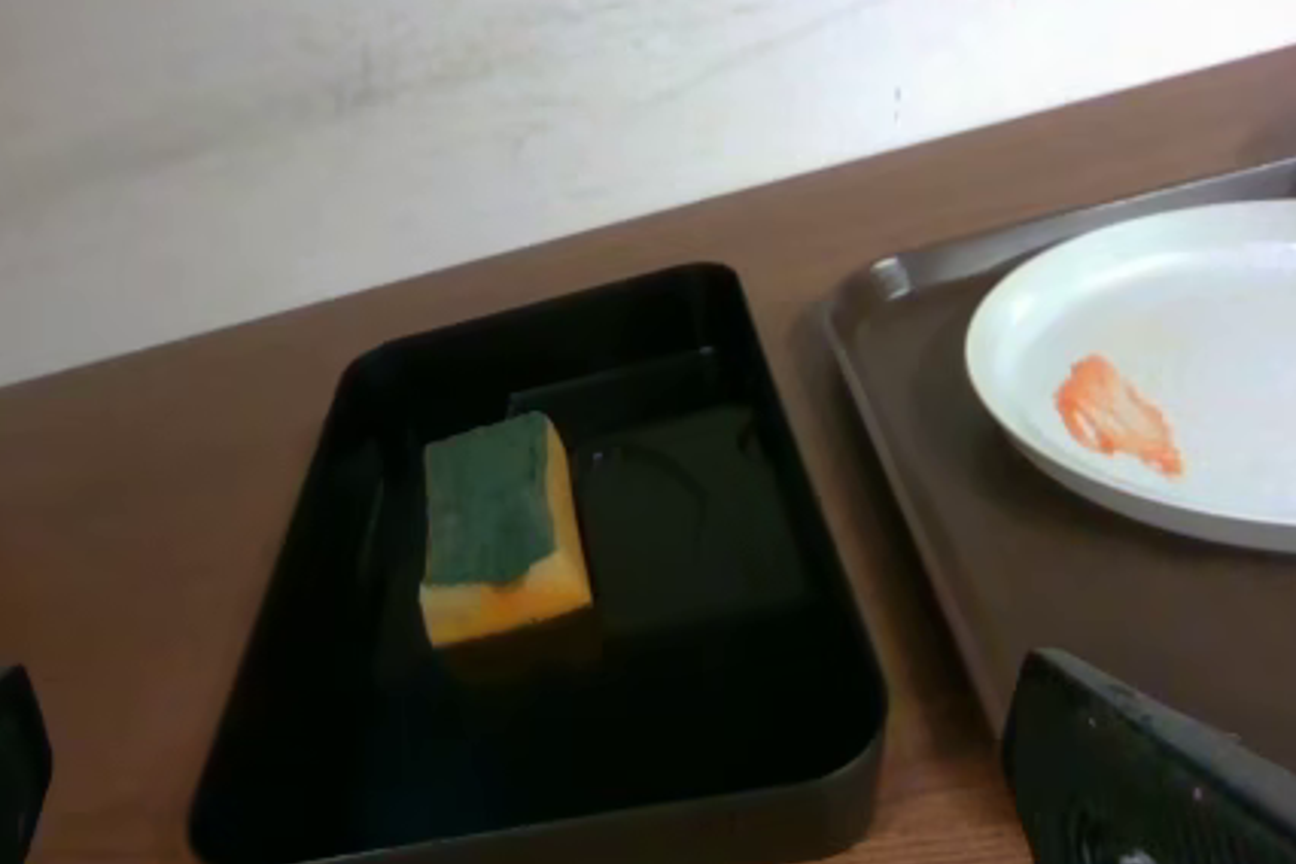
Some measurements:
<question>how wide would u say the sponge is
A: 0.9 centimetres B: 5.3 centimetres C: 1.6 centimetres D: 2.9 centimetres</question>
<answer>B</answer>
